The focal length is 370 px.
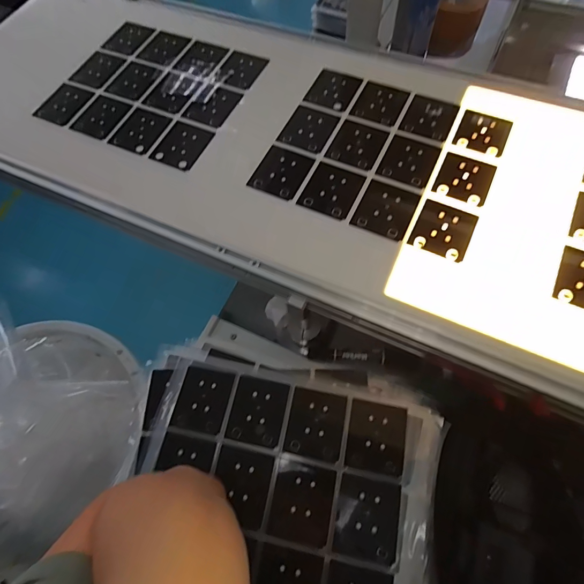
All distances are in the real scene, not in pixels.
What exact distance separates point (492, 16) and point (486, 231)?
0.622m

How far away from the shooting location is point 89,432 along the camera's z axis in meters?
0.658

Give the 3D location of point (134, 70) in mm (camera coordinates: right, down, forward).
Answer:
(-209, -294, 494)

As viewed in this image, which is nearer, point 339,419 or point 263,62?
point 339,419

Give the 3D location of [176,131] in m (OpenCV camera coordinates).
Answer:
(-0.138, -0.191, 0.443)

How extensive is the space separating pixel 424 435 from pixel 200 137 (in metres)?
0.408

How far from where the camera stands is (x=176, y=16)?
0.564 meters

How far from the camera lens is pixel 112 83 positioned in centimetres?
48.6

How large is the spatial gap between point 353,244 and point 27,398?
57.3 cm

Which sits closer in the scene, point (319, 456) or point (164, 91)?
point (319, 456)

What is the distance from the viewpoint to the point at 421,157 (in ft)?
1.336

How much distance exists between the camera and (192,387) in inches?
15.88

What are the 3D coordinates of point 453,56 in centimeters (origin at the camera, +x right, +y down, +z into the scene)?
(33.4, -48.8, 77.0)

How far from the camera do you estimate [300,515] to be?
1.126 feet

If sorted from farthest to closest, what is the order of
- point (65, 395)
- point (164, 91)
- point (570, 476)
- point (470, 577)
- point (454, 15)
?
point (454, 15), point (65, 395), point (164, 91), point (570, 476), point (470, 577)

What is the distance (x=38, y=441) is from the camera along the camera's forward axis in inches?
23.71

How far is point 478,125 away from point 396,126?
0.301 ft

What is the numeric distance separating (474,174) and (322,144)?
16.7 cm

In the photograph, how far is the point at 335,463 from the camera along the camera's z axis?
360mm

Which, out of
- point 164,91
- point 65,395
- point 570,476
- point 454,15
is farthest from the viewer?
point 454,15

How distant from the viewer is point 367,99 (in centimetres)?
44.7

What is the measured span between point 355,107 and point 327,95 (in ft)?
0.128

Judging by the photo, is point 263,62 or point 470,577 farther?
point 263,62
